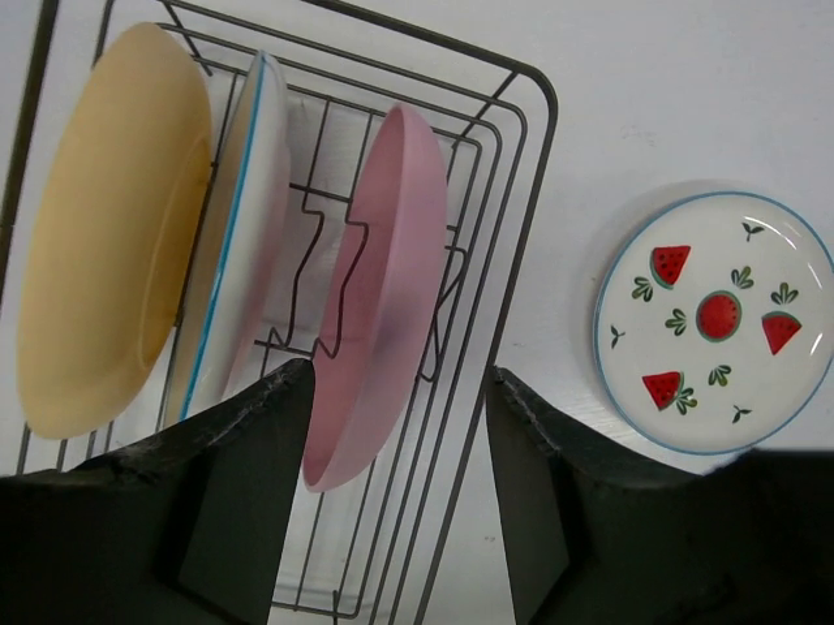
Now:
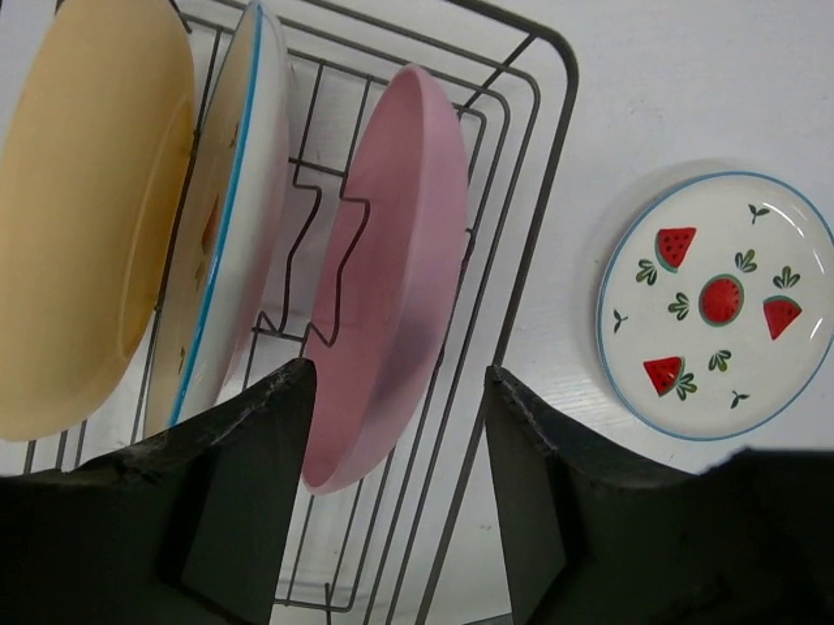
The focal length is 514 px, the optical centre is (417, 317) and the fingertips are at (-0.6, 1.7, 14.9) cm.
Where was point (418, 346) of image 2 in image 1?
[400, 351]
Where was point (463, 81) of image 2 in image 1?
[458, 113]
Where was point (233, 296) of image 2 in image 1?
[236, 306]
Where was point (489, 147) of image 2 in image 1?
[484, 172]
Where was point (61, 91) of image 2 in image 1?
[92, 138]
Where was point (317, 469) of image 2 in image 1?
[316, 470]
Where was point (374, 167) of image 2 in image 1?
[373, 192]
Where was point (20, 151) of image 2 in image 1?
[56, 188]
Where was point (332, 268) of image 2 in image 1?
[337, 287]
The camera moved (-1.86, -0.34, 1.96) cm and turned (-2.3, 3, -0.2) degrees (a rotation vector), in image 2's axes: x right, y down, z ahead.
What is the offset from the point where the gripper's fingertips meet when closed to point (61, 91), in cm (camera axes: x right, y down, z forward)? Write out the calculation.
In image 1: (92, 138)
Lens distortion: small
Corrected for the turn = (92, 138) rotated by (2.3, -3, 0.2) degrees = (48, 106)
Shift in y = 106 - 91 = 15 px
Pixels from centre = 106 - 317 = -211 px
Depth = (focal length * move down - pixels from centre * move ahead) / shift = (514 * (-0.34) - (-211) * 1.96) / 15 = (-174.76 - (-413.56)) / 15 = 238.8 / 15 = 15.9 cm
Right of the camera ~ -11.2 cm
Down from the camera ~ -7.1 cm
Offset = (right, down, depth) - fingertips = (-11.2, -7.1, 15.9) - (-0.6, 1.7, 14.9) = (-10.6, -8.8, 1.0) cm
Is that point where the fingertips would close? no
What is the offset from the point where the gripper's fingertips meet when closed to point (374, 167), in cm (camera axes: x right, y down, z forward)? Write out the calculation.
In image 1: (373, 192)
Lens distortion: small
Corrected for the turn = (373, 192) rotated by (2.3, -3, 0.2) degrees = (346, 169)
Shift in x = 346 - 374 = -28 px
Pixels from centre = 346 - 417 = -71 px
Depth = (focal length * move right - pixels from centre * move ahead) / shift = (514 * (-1.86) - (-71) * 1.96) / (-28) = (-956.04 - (-139.16)) / (-28) = -816.88 / (-28) = 29.2 cm
Right of the camera = (x - centre x) * depth / focal length = (374 - 417) * 29.2 / 514 = -2.4 cm
Down from the camera = (y - centre y) * depth / focal length = (167 - 317) * 29.2 / 514 = -8.5 cm
Offset = (right, down, depth) - fingertips = (-2.4, -8.5, 29.2) - (-0.6, 1.7, 14.9) = (-1.8, -10.2, 14.3) cm
Is that point where the fingertips would close? no
